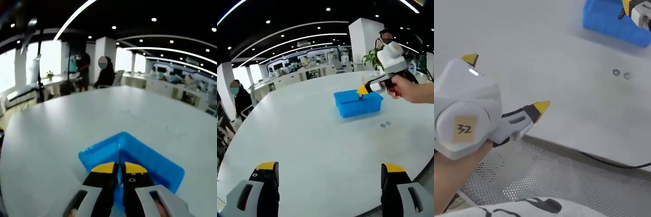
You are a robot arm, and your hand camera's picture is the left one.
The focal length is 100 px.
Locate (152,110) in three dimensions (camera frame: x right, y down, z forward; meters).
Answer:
(0.239, 0.009, 0.479)

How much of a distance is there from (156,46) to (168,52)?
0.85 metres

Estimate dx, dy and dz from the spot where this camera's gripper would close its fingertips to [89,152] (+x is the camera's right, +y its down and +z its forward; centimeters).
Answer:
(-5.6, 1.6, 5.2)

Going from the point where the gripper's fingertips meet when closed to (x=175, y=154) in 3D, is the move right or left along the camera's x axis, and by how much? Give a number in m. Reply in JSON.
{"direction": "right", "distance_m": 0.173}

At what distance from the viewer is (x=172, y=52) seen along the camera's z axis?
136.61 inches

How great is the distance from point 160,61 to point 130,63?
1776mm

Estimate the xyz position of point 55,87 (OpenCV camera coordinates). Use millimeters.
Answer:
(-1696, -670, 2677)

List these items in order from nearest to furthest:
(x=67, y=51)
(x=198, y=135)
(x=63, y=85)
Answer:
(x=198, y=135)
(x=67, y=51)
(x=63, y=85)

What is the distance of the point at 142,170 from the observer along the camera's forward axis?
0.07m

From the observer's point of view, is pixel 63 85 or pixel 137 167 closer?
pixel 137 167

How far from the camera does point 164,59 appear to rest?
4.17 m

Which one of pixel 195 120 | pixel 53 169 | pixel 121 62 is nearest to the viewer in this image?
pixel 53 169

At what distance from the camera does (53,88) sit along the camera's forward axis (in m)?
2.67

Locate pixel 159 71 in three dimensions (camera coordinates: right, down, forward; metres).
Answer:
(2.534, -1.929, 4.114)

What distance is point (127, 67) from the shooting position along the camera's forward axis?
4925 mm

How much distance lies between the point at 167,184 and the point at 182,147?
0.15 metres

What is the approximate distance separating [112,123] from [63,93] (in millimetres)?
2364

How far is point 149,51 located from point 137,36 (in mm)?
2099

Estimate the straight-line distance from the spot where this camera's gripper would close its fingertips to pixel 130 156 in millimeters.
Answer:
105

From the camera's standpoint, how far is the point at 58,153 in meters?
0.21

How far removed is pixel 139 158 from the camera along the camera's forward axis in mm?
192

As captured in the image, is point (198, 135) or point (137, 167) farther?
point (198, 135)

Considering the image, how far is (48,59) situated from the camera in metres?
3.11

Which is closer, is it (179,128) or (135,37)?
(179,128)

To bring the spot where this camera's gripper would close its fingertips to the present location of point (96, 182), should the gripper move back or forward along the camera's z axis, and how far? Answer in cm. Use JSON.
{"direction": "back", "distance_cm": 6.0}

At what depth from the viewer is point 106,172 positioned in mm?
73

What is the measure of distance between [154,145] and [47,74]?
3.19 metres
